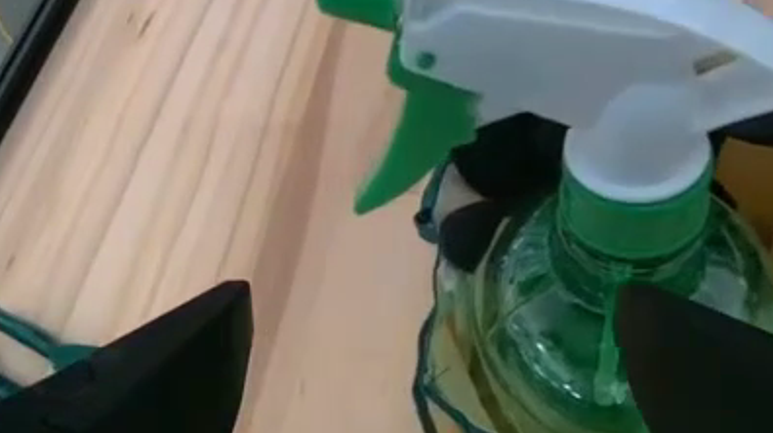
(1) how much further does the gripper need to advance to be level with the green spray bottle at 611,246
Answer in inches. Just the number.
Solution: 1.9
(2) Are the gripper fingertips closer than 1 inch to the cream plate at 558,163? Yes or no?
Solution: No cream plate visible.
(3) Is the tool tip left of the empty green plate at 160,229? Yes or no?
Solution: Not in the image.
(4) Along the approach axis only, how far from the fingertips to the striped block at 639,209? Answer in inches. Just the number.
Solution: Not in frame.
